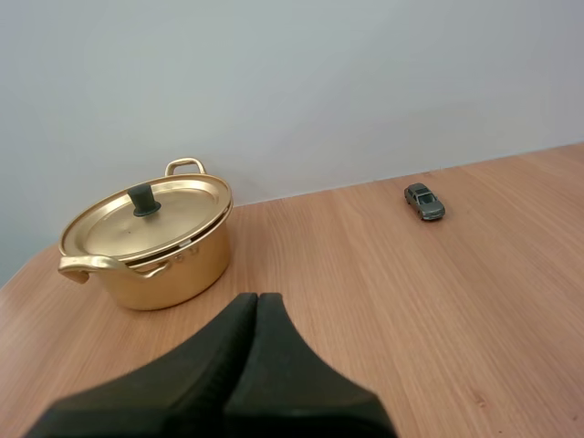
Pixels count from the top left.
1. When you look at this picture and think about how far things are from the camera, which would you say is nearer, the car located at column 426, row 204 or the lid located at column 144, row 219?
lid
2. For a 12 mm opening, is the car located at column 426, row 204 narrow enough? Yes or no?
No.
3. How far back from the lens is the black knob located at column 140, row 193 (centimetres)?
34.3
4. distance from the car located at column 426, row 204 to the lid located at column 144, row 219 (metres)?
0.297
